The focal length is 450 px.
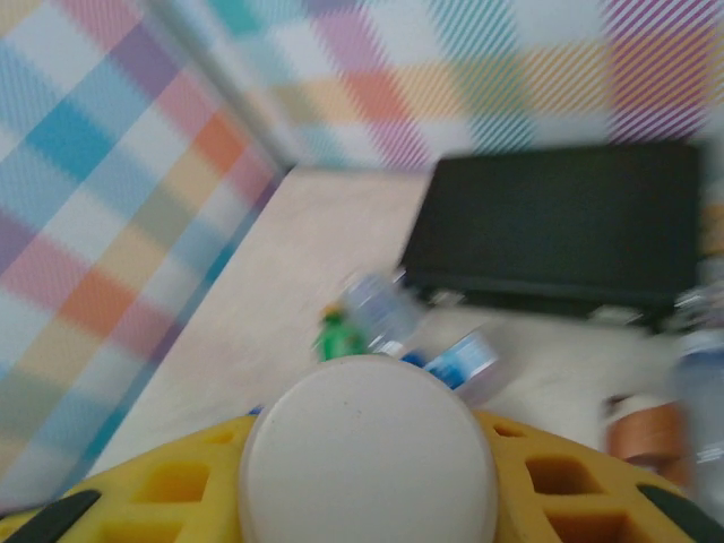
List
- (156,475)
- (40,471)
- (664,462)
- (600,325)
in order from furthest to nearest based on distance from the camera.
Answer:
(40,471)
(600,325)
(664,462)
(156,475)

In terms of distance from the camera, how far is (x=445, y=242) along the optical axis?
51.8 centimetres

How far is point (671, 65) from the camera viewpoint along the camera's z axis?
1.400ft

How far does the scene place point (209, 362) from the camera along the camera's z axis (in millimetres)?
682

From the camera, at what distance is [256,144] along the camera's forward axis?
0.877m

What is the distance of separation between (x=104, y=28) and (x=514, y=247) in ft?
2.112

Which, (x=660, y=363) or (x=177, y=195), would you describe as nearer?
(x=660, y=363)

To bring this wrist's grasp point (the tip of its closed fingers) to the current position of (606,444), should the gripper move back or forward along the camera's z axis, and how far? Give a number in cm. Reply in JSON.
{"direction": "forward", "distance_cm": 26.5}

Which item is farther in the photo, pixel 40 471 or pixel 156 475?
pixel 40 471

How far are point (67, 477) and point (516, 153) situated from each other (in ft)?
2.723

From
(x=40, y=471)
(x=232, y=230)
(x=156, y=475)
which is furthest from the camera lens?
(x=232, y=230)

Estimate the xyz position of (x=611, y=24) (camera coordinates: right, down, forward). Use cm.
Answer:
(24.4, -23.8, 42.2)

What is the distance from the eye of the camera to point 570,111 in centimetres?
52.0

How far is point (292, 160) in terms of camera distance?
91.2 cm

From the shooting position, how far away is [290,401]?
0.075 meters

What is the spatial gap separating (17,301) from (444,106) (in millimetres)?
648

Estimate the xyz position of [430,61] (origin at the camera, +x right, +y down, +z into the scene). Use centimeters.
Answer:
(9.2, -26.5, 55.4)

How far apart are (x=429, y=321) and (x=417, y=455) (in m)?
0.483

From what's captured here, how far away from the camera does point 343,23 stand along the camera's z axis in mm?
566

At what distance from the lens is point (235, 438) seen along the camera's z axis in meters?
0.079

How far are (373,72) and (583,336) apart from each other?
43.2 centimetres

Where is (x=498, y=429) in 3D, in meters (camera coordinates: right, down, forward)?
(0.026, 0.029, 0.081)

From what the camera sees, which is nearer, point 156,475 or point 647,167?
point 156,475

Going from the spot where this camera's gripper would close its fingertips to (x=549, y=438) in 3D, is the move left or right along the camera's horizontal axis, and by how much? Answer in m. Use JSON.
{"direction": "right", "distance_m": 0.032}

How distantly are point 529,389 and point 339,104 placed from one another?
19.87 inches

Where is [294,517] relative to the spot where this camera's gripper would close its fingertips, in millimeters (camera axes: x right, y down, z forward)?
(-10, 0, -30)

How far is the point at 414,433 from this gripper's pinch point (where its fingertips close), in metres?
0.025
